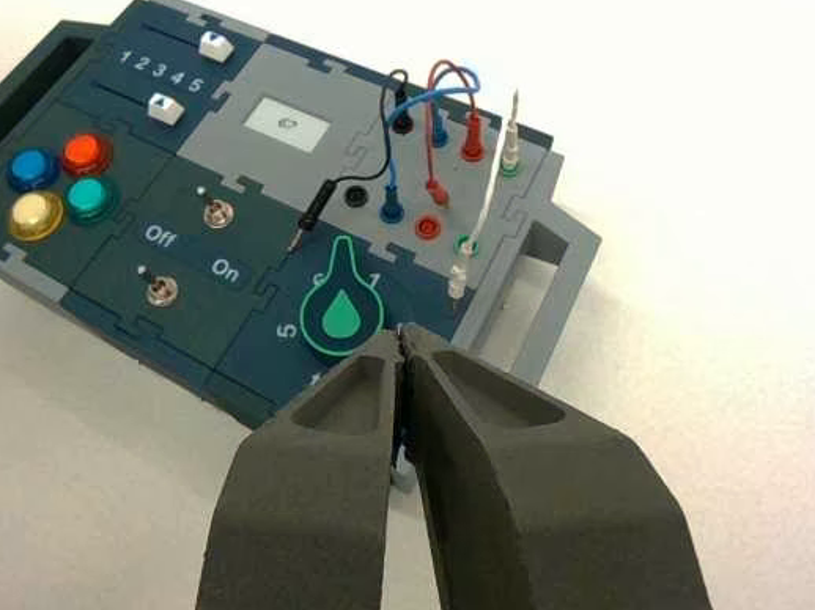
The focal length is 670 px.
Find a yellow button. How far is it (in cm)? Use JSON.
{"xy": [38, 209], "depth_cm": 38.7}
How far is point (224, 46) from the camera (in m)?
0.435
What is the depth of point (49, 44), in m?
0.461
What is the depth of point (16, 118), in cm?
45.1
